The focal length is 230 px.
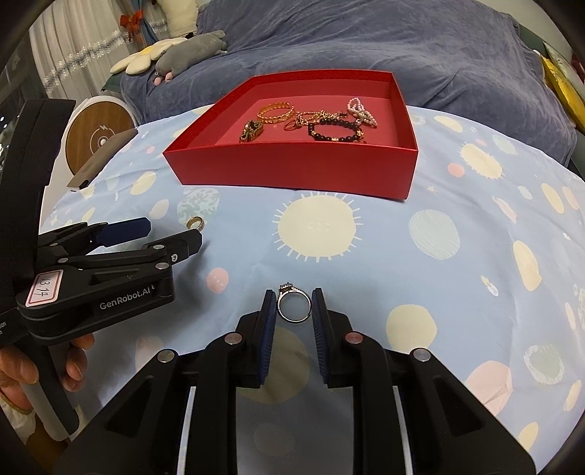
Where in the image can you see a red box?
[293, 172]

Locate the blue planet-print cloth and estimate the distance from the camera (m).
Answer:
(439, 256), 0.140 m

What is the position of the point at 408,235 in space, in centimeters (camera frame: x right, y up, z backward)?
(8.7, 0.1, -15.5)

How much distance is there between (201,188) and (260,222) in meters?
0.090

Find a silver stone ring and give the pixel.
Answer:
(294, 304)

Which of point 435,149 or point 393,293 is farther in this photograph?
point 435,149

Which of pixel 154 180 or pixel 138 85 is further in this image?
pixel 138 85

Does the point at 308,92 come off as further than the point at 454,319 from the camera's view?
Yes

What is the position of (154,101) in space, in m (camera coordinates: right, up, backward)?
(-0.715, 0.702, -0.837)

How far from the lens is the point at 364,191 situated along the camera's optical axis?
176 mm

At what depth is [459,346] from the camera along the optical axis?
101mm

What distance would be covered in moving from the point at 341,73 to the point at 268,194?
0.253 metres

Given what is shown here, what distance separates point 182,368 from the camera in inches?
2.52

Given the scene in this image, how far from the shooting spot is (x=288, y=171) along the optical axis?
0.596ft

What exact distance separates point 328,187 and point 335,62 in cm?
66.9

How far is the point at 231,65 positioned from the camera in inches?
27.19

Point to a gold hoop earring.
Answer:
(194, 221)

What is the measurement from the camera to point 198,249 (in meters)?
0.157

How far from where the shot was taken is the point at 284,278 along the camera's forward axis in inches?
5.97

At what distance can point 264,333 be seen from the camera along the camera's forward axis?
3.37 inches

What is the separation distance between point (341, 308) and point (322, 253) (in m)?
0.042
